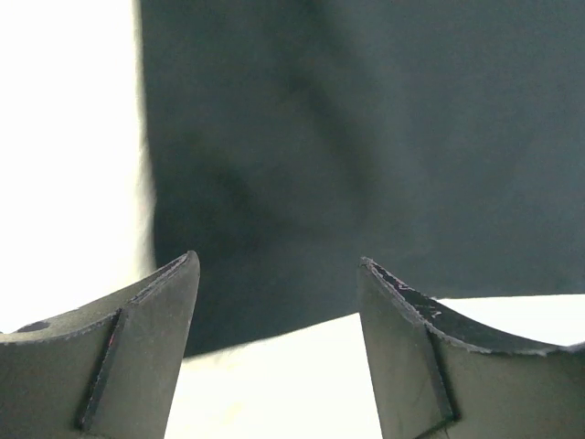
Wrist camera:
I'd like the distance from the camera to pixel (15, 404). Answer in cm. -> Approximately 5.6 centimeters.
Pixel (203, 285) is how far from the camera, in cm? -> Approximately 22.0 centimeters.
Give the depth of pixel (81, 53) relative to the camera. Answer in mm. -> Approximately 175 millimeters.
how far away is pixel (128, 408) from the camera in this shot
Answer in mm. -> Approximately 87 millimeters.
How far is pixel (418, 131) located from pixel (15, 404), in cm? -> Approximately 30.3 centimeters.
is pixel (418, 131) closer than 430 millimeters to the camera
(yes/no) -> Yes.
